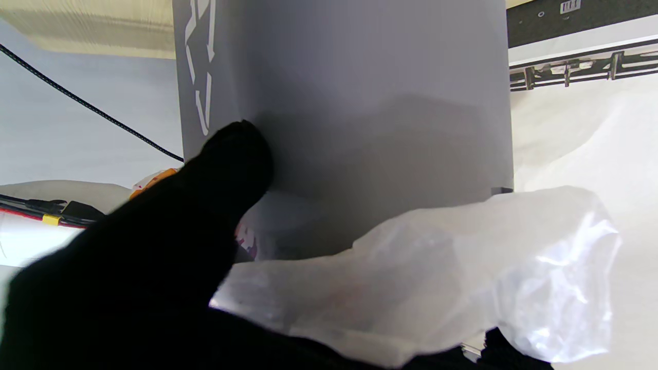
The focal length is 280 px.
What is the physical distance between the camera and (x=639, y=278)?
13.76 inches

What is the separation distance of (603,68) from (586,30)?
6.2 centimetres

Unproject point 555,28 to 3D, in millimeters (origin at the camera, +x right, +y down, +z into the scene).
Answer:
(333, -239, 416)

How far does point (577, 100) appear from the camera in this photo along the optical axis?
0.398 meters

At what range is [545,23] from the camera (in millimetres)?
426

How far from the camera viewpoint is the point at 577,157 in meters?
0.399

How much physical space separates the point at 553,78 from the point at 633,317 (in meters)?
0.344

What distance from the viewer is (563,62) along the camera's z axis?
0.410 metres

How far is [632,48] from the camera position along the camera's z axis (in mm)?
352

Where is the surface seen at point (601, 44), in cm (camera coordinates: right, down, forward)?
(36.5, -19.4, 37.6)

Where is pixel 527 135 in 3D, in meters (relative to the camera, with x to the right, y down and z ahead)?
(0.309, -0.082, 0.447)

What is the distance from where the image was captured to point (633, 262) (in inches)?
13.94

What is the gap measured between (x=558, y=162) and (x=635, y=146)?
3.27 inches

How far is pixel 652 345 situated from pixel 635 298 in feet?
0.192

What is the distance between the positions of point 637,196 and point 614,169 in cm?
4.1

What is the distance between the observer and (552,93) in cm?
42.1

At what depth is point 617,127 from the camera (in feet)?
1.199
